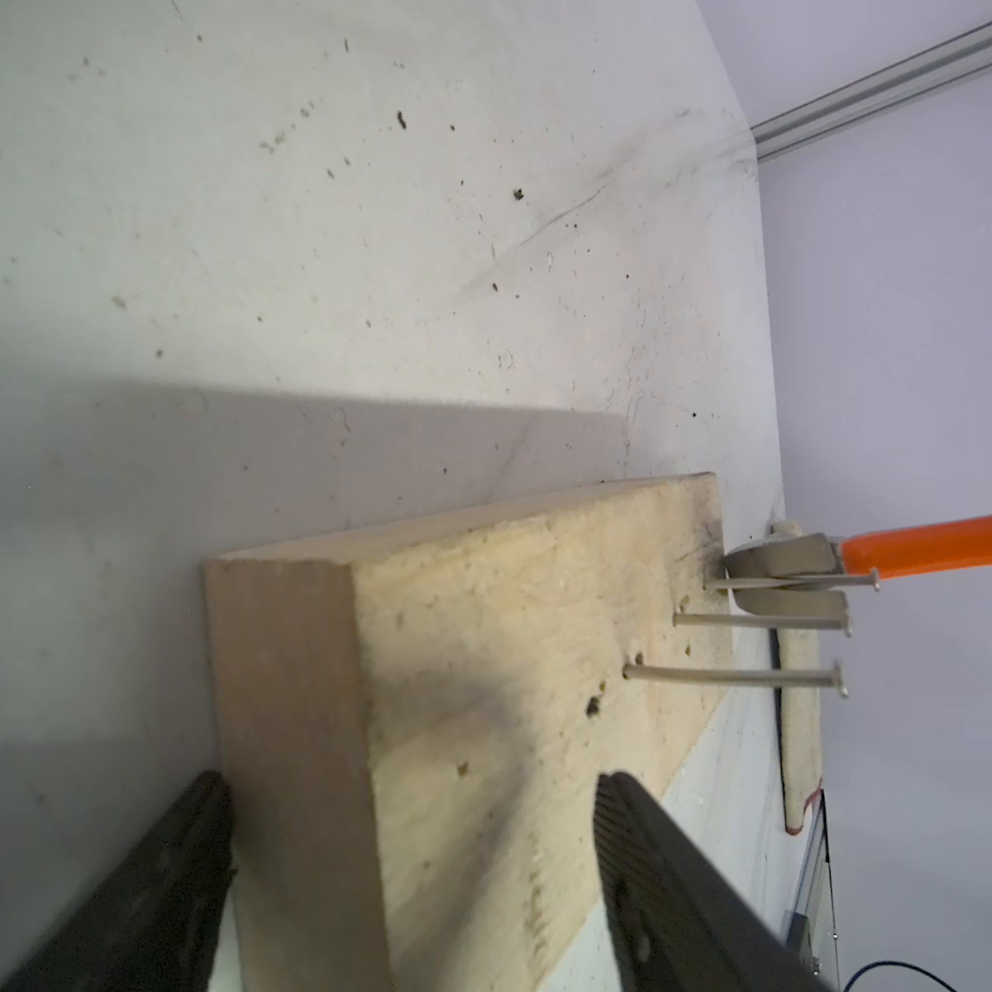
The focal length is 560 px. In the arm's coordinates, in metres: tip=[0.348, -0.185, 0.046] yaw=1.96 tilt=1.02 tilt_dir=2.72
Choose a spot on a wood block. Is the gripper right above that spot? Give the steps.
Wood block: pixel (500, 654)
Going straight down, the gripper lands at: (423, 804)
Error right in the image ≈ 0.008 m
Error up in the image ≈ 0.023 m
Image right, in the arm's axes = (cos(yaw), sin(yaw)) = (cos(1.96), sin(1.96)) = (-0.379, 0.925)
Image up, in the arm's axes = (-sin(yaw), cos(yaw)) = (-0.925, -0.379)
Move = error right × image right + error up × image up = 0.008 × (-0.379, 0.925) + 0.023 × (-0.925, -0.379) = (-0.024, -0.001) m
Goal = tip + move = (0.348, -0.185) + (-0.024, -0.001) = (0.324, -0.186) m
Distance to move = √((-0.024)² + (-0.001)²) = 0.024 m
Lined up (within 0.02 m)? 0.024 ≥ 0.02, so no
